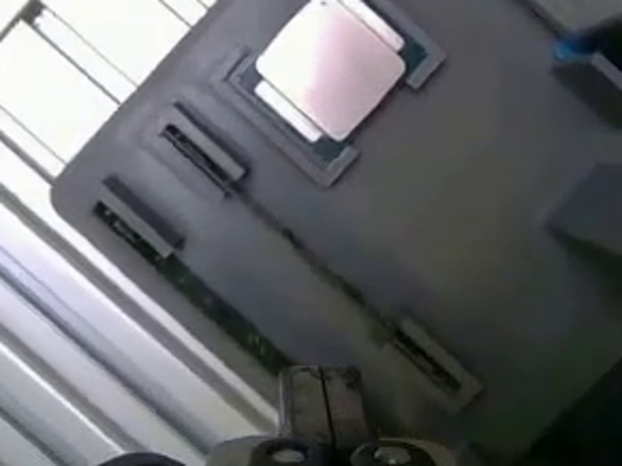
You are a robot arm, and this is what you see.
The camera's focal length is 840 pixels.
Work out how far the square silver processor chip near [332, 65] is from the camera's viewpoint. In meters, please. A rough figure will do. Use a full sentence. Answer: Relative to the camera, the square silver processor chip near [332, 65] sits at a depth of 0.29 meters.
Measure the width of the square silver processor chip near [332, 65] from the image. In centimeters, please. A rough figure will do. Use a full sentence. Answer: The square silver processor chip near [332, 65] is roughly 4 centimeters across.
